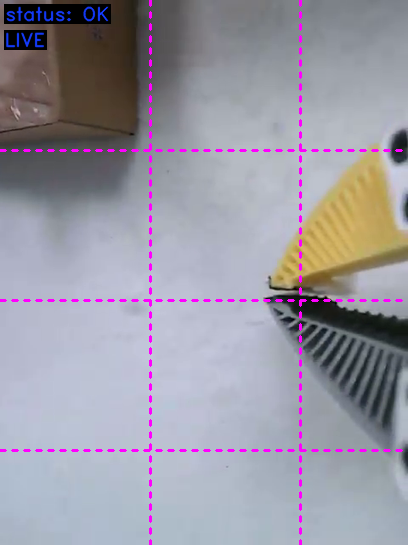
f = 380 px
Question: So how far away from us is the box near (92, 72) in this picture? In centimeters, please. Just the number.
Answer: 18.3

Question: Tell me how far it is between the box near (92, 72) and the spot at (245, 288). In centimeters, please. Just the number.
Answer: 13.0

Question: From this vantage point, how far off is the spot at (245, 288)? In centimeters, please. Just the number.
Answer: 20.4

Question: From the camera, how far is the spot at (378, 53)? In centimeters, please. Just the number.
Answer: 16.0

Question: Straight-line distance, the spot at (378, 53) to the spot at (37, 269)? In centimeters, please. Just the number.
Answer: 24.0

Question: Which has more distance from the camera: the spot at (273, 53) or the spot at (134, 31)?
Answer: spot at (134, 31)

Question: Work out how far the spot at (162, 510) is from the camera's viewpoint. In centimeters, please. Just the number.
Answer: 25.4

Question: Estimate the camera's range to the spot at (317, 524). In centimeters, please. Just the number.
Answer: 20.2

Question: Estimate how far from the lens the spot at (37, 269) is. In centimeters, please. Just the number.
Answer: 27.5

